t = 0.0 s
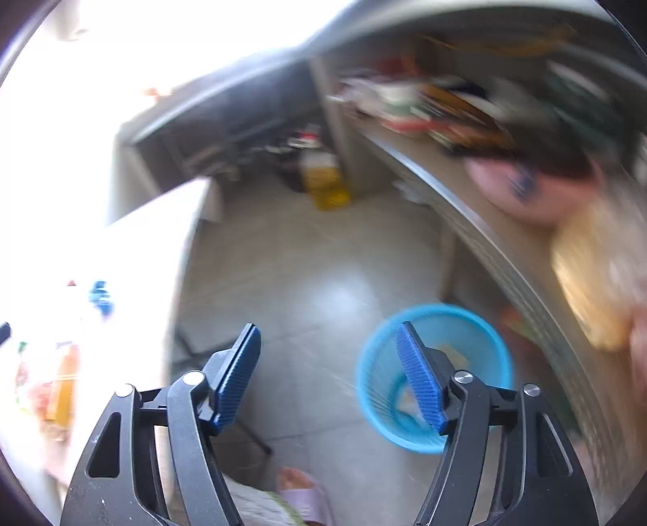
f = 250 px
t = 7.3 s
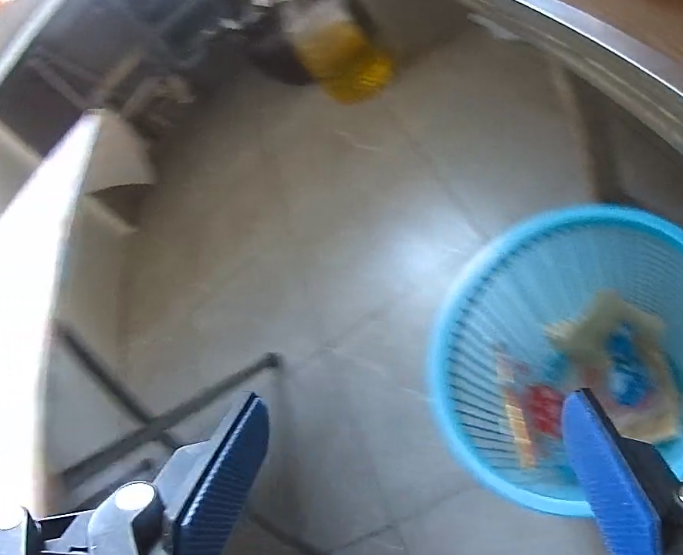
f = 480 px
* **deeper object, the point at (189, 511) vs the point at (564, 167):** the point at (564, 167)
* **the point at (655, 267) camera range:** 36.1 cm
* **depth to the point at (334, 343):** 75.5 cm
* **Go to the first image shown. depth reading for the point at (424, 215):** 87.2 cm
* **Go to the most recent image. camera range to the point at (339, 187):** 92.0 cm
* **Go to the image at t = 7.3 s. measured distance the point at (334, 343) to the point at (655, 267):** 50.4 cm
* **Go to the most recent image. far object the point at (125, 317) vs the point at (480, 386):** the point at (125, 317)
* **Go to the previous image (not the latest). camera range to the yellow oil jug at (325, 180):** 100.7 cm
